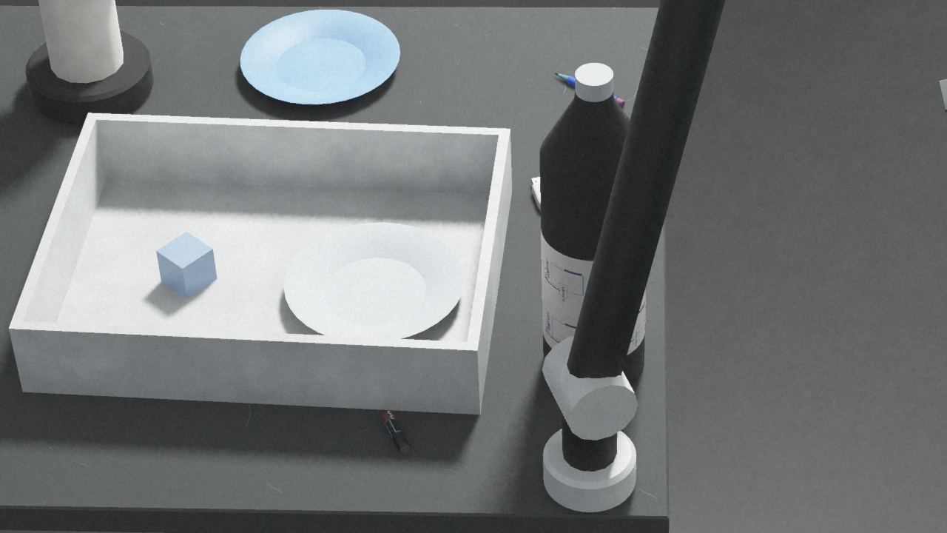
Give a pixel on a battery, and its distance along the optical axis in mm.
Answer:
(396, 432), 1983 mm

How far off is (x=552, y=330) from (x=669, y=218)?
134.4 centimetres

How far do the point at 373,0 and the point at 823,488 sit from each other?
1232 mm

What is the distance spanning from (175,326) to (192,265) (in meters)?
0.058

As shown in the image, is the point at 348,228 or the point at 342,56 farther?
the point at 342,56

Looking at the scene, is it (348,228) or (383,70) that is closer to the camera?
(348,228)

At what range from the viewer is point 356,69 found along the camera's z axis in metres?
2.382

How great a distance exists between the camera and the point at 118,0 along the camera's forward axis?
377.0 cm

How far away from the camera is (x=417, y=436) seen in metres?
1.994

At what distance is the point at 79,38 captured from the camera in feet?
7.520

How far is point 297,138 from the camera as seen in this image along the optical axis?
2.206m

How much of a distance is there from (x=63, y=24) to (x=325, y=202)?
316 mm

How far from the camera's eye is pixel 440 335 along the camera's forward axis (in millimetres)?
2083

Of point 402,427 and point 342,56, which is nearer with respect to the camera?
point 402,427

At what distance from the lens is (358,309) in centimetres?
210.7

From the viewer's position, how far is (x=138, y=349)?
2.002m

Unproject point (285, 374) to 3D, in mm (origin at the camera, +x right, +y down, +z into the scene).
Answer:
(-160, 91, 2003)

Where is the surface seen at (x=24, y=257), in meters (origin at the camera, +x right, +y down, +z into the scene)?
(-0.416, -0.009, 2.186)
